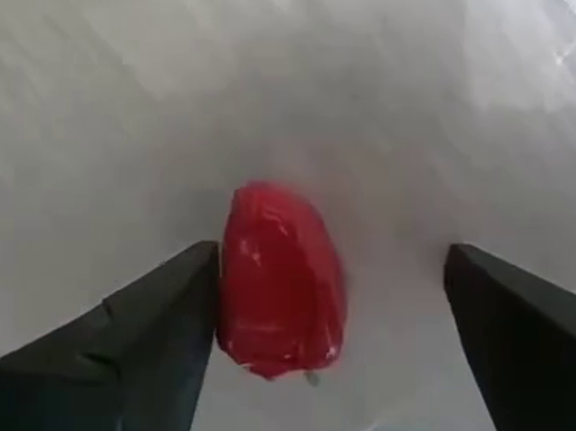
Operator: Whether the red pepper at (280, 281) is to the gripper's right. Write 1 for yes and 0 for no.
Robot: 0
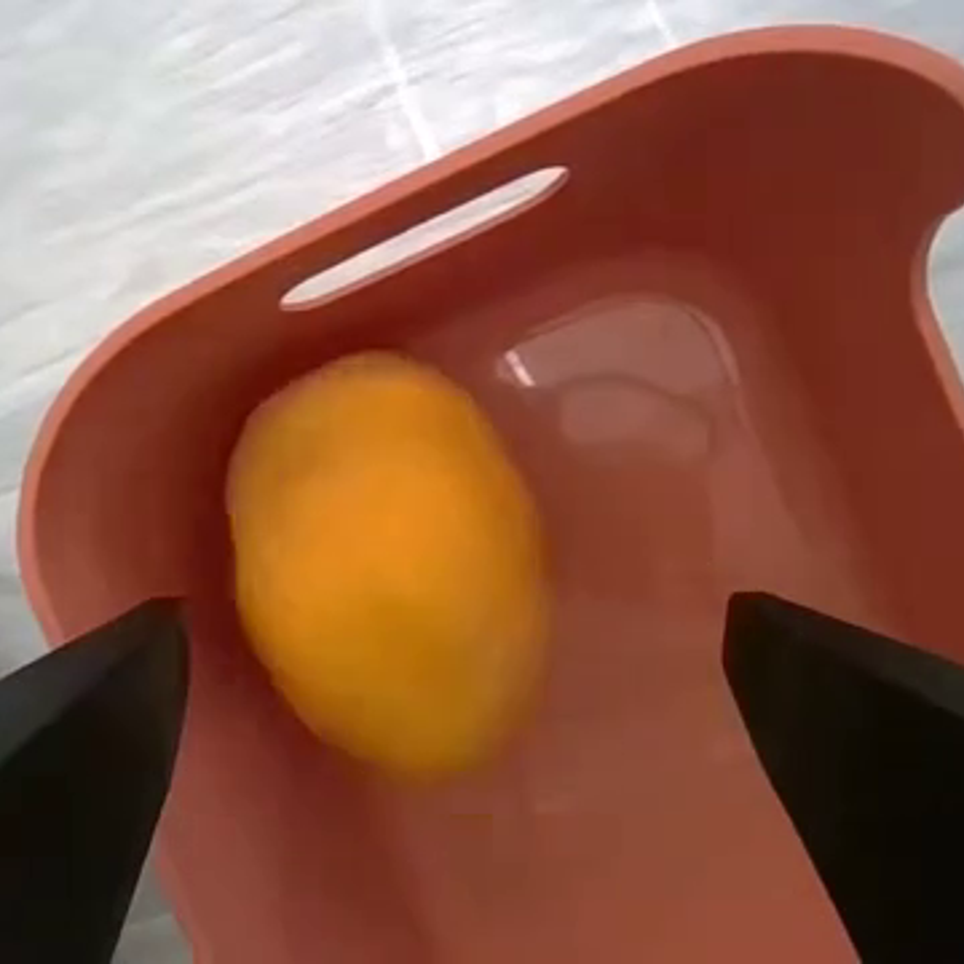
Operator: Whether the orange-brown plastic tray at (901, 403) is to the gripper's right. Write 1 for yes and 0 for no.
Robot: 1
